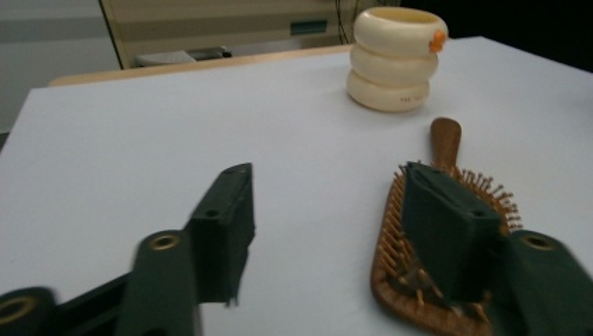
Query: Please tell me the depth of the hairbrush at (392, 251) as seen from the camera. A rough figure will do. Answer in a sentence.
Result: Along the camera's viewing axis, the hairbrush at (392, 251) is 19 centimetres out.
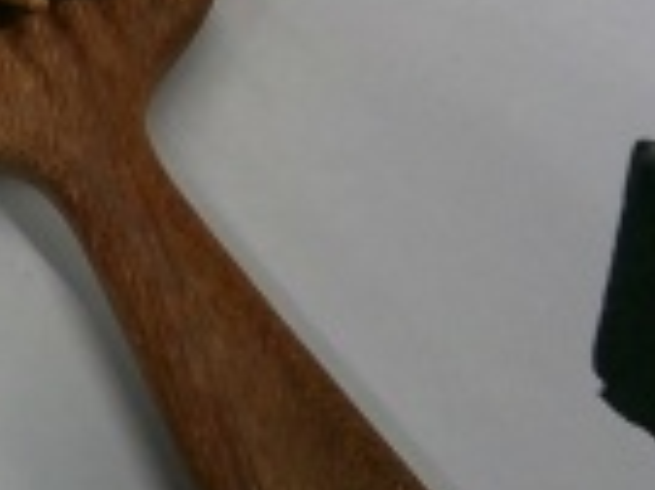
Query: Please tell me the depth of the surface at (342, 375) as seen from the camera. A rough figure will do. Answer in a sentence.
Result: Along the camera's viewing axis, the surface at (342, 375) is 16 centimetres out.
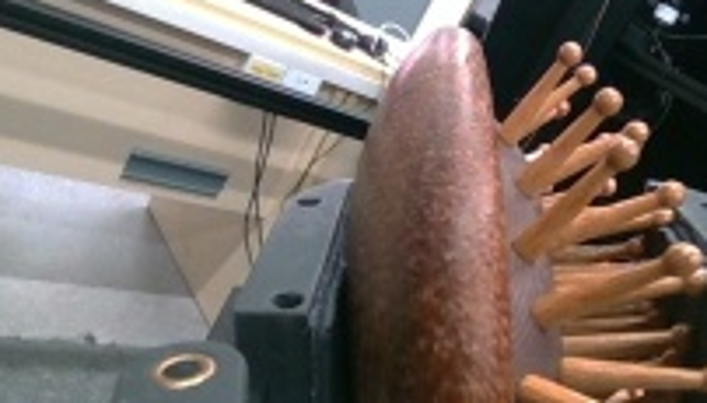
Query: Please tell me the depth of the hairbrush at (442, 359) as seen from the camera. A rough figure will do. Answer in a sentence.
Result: Along the camera's viewing axis, the hairbrush at (442, 359) is 8 centimetres out.
